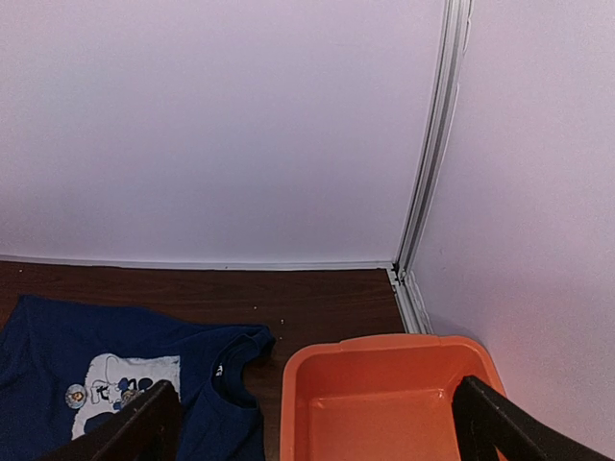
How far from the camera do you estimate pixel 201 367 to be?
45.8 cm

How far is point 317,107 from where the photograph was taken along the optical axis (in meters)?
0.508

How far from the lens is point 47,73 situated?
41.2 centimetres

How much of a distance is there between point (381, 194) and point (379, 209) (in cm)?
3.4

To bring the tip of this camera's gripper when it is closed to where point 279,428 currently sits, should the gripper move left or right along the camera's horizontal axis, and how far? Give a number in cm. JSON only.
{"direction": "left", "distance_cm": 4.8}

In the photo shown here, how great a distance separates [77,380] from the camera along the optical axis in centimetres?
40.9

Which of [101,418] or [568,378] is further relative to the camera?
[101,418]

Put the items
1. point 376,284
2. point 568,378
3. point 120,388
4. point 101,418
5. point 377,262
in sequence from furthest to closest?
1. point 377,262
2. point 376,284
3. point 120,388
4. point 101,418
5. point 568,378

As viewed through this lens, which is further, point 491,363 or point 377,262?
point 377,262

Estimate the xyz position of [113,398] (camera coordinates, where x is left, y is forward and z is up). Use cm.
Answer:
(31.2, 39.9, -26.7)

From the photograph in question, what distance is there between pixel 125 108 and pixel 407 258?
0.632 m

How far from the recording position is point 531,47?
0.280 meters

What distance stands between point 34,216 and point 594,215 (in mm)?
993

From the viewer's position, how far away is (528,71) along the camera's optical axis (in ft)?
0.973

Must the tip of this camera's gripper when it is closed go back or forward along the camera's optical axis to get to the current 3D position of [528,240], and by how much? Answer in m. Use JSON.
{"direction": "forward", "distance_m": 0.237}

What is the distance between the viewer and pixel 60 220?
593mm

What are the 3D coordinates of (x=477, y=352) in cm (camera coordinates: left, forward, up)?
(-22.7, 38.8, -17.2)

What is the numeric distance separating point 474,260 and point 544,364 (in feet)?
0.653

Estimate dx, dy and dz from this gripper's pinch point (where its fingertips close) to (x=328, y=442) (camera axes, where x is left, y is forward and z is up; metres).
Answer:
(-0.020, 0.290, -0.240)

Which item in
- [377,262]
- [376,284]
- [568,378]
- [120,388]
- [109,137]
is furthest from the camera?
[377,262]

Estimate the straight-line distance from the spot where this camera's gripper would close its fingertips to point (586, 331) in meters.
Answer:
0.302

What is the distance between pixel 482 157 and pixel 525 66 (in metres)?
0.150

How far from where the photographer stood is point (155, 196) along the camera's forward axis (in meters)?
0.583

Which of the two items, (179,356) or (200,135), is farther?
(200,135)

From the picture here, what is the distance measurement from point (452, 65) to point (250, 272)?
1.767ft

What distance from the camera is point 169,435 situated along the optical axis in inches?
3.22

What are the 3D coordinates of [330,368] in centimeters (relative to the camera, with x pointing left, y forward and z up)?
(-2.4, 40.6, -18.6)
